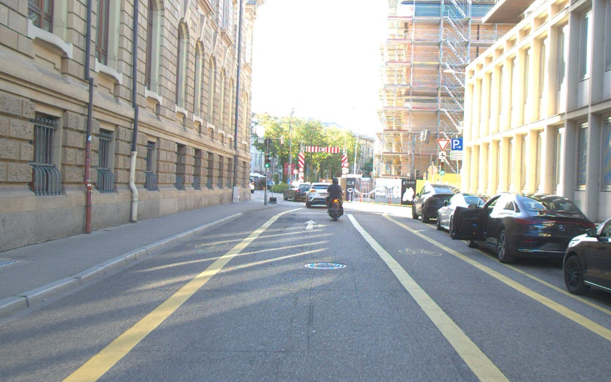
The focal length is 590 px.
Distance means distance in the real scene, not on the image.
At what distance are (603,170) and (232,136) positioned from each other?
23700 millimetres

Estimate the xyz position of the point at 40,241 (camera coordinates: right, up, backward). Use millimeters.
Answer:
(-5288, -964, -12083)

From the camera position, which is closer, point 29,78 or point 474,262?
point 29,78

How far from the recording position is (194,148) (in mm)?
27010

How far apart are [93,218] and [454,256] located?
877cm

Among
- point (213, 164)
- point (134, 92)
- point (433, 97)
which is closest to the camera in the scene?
point (134, 92)

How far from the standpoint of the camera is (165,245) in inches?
549

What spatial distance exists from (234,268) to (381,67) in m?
48.1

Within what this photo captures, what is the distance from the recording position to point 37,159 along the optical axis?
12395mm

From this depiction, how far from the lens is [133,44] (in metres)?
18.0

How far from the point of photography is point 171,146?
22.7 meters

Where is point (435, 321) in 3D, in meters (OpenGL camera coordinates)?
(1.48, -1.42, -6.77)

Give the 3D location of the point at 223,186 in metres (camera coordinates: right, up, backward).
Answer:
(-4.82, 0.23, -35.29)

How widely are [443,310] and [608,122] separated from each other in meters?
14.3

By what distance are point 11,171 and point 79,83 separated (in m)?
3.79

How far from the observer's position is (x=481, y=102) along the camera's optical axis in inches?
1291

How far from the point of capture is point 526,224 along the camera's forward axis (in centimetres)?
1193

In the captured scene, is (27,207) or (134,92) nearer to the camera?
(27,207)

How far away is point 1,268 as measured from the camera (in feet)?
30.5

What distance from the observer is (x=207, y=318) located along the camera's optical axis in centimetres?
684

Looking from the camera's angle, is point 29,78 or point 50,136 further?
point 50,136

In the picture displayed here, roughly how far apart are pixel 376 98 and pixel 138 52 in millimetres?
42101

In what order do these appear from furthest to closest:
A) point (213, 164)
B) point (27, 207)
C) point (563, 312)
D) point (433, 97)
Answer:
point (433, 97) > point (213, 164) > point (27, 207) > point (563, 312)
